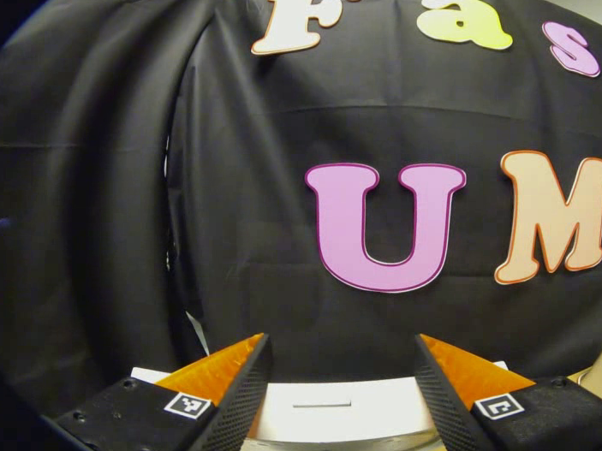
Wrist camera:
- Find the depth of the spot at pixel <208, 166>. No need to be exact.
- 531 millimeters.
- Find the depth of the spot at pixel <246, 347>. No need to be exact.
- 139 millimeters.
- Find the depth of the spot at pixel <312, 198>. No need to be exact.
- 542 millimeters.
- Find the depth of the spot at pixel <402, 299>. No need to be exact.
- 497 millimeters.
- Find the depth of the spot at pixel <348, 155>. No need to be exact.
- 508 millimeters.
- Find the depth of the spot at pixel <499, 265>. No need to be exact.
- 422 millimeters.
